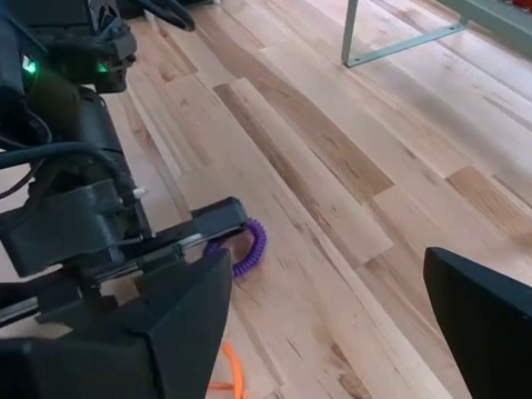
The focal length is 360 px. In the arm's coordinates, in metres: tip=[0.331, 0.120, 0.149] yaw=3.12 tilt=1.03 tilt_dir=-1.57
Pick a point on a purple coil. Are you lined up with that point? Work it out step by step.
Purple coil: at (250, 246)
Spot straight below the gripper: (328, 377)
Error right in the image ≈ -0.060 m
Error up in the image ≈ 0.099 m
Image right, in the arm's axes = (cos(yaw), sin(yaw)) = (cos(3.12), sin(3.12)) = (-1.000, 0.022)
Image up, in the arm's axes = (-sin(yaw), cos(yaw)) = (-0.022, -1.000)
Move = error right × image right + error up × image up = -0.060 × (-1.000, 0.022) + 0.099 × (-0.022, -1.000) = (0.058, -0.100) m
Target = tip + move = (0.331, 0.120) + (0.058, -0.100) = (0.389, 0.020) m
Length of the move = √(0.058² + (-0.100)²) = 0.116 m
Lined up (within 0.02 m)? 0.116 ≥ 0.02, so no
